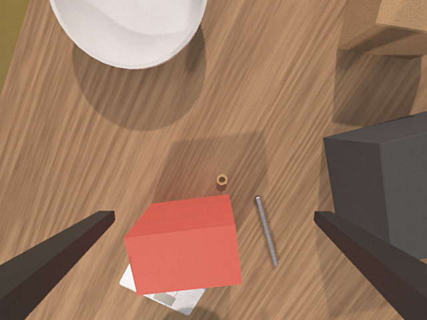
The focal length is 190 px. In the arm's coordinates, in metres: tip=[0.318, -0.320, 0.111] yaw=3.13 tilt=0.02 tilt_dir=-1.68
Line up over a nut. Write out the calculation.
Nut: at (222, 182)
Spot straight below the gripper: (213, 175)
Offset right in the picture ≈ 0.007 m
Offset up in the picture ≈ -0.007 m
Picture right, in the arm's axes = (cos(yaw), sin(yaw)) = (cos(3.13), sin(3.13)) = (-1.000, 0.012)
Picture up, in the arm's axes = (-sin(yaw), cos(yaw)) = (-0.012, -1.000)
Move = offset right × picture right + offset up × picture up = 0.007 × (-1.000, 0.012) + (-0.007) × (-0.012, -1.000) = (-0.007, 0.007) m
New position = tip + move = (0.318, -0.320) + (-0.007, 0.007) = (0.311, -0.313) m
Length of the move = √((-0.007)² + 0.007²) = 0.010 m
Lined up already (within 0.02 m)? 0.010 < 0.02, so yes
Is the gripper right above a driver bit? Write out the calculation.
Driver bit: at (266, 230)
Spot straight below the gripper: (213, 175)
Offset right in the picture ≈ 0.052 m
Offset up in the picture ≈ -0.055 m
Picture right, in the arm's axes = (cos(yaw), sin(yaw)) = (cos(3.13), sin(3.13)) = (-1.000, 0.012)
Picture up, in the arm's axes = (-sin(yaw), cos(yaw)) = (-0.012, -1.000)
Move = offset right × picture right + offset up × picture up = 0.052 × (-1.000, 0.012) + (-0.055) × (-0.012, -1.000) = (-0.051, 0.056) m
New position = tip + move = (0.318, -0.320) + (-0.051, 0.056) = (0.267, -0.264) m
Length of the move = √((-0.051)² + 0.056²) = 0.076 m
Lined up (within 0.02 m)? 0.076 ≥ 0.02, so no
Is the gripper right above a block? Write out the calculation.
Block: at (184, 246)
Spot straight below the gripper: (213, 175)
Offset right in the picture ≈ -0.022 m
Offset up in the picture ≈ -0.036 m
Picture right, in the arm's axes = (cos(yaw), sin(yaw)) = (cos(3.13), sin(3.13)) = (-1.000, 0.012)
Picture up, in the arm's axes = (-sin(yaw), cos(yaw)) = (-0.012, -1.000)
Move = offset right × picture right + offset up × picture up = -0.022 × (-1.000, 0.012) + (-0.036) × (-0.012, -1.000) = (0.022, 0.036) m
New position = tip + move = (0.318, -0.320) + (0.022, 0.036) = (0.340, -0.284) m
Length of the move = √(0.022² + 0.036²) = 0.042 m
Lined up (within 0.02 m)? 0.042 ≥ 0.02, so no
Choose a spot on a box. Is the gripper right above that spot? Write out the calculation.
Box: at (385, 28)
Spot straight below the gripper: (213, 175)
Offset right in the picture ≈ 0.116 m
Offset up in the picture ≈ 0.112 m
Picture right, in the arm's axes = (cos(yaw), sin(yaw)) = (cos(3.13), sin(3.13)) = (-1.000, 0.012)
Picture up, in the arm's axes = (-sin(yaw), cos(yaw)) = (-0.012, -1.000)
Move = offset right × picture right + offset up × picture up = 0.116 × (-1.000, 0.012) + 0.112 × (-0.012, -1.000) = (-0.117, -0.111) m
New position = tip + move = (0.318, -0.320) + (-0.117, -0.111) = (0.201, -0.431) m
Length of the move = √((-0.117)² + (-0.111)²) = 0.161 m
Lined up (within 0.02 m)? 0.161 ≥ 0.02, so no
